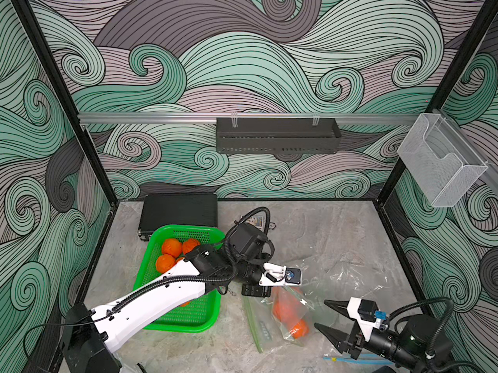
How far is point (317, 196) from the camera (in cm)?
126.7
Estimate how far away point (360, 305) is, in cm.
53.5
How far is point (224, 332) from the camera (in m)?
0.87
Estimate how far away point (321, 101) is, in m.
0.94
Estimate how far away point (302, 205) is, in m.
1.23
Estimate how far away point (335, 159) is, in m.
1.12
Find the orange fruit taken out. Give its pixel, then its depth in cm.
(172, 248), 97.9 cm
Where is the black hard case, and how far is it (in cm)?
(157, 211), 112.2 cm
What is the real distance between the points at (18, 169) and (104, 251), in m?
0.42
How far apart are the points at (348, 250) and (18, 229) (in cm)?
104.6
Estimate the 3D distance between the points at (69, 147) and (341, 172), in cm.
102.9
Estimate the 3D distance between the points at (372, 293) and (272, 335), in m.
0.37
